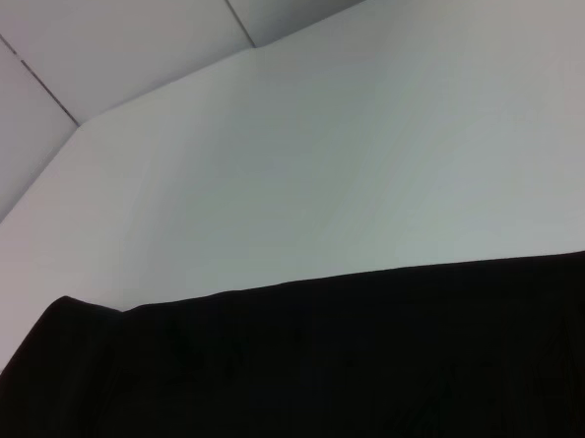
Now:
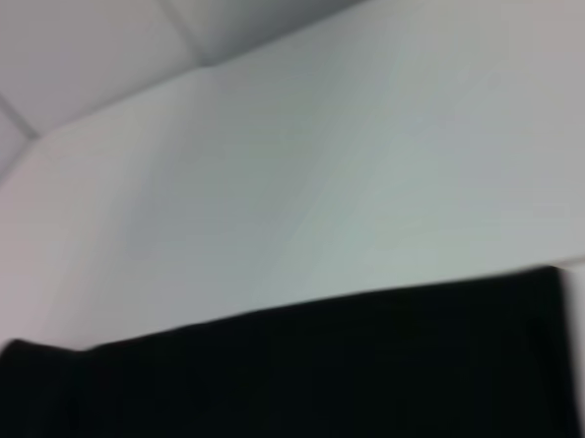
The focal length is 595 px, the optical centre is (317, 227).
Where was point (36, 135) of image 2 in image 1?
[79, 122]
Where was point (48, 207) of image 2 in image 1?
[95, 194]
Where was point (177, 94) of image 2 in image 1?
[224, 78]
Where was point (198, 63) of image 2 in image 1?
[245, 45]
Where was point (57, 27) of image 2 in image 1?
[103, 9]
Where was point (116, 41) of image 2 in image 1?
[162, 24]
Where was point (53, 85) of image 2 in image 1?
[99, 70]
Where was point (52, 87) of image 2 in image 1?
[98, 72]
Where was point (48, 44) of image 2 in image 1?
[94, 28]
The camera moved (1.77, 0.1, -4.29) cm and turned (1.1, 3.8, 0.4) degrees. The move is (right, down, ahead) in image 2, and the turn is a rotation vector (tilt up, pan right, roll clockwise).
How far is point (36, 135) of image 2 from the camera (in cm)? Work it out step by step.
In image 1: (79, 122)
Lens distortion: small
With the camera's turn undone = (79, 122) rotated by (-1.1, -3.8, -0.4) degrees = (32, 133)
Disparity in x = 32 - 36 = -4 px, too small to triangulate
Depth by eye ≈ 116.7 cm
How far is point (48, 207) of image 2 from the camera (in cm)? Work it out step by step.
In image 1: (95, 194)
Lens distortion: small
With the camera's turn undone = (95, 194) rotated by (-1.1, -3.8, -0.4) degrees = (49, 206)
Disparity in x = 49 - 48 = 1 px, too small to triangulate
Depth by eye ≈ 88.8 cm
